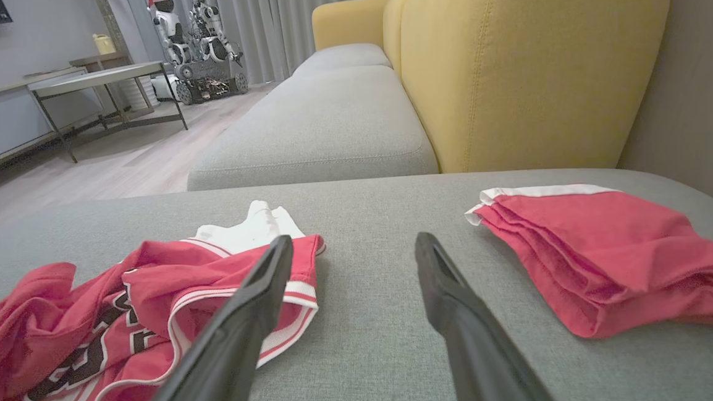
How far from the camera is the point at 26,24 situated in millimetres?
2089

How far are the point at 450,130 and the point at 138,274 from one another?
1.815ft

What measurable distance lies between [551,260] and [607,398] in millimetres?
90

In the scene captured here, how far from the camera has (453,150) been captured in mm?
606

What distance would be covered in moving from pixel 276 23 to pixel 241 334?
3964mm

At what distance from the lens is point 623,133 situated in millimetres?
529

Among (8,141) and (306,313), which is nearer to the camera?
(306,313)

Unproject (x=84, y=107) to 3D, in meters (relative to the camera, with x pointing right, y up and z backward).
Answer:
(-2.079, 0.718, -2.253)

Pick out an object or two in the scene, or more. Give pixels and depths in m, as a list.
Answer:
- low table (95,80): 1.763 m
- garment (157,275): 0.211 m
- yellow backrest (527,65): 0.475 m

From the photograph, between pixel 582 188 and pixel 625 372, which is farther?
pixel 582 188

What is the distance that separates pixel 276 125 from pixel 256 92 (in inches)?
109.87

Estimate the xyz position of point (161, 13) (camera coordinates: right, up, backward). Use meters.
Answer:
(-1.968, 1.887, -3.056)

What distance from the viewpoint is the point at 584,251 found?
0.215 meters

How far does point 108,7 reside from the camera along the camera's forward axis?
2699mm

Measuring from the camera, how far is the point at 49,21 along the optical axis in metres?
2.251

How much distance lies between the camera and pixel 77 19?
2497 millimetres

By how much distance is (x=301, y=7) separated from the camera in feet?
10.926

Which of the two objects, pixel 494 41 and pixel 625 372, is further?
pixel 494 41
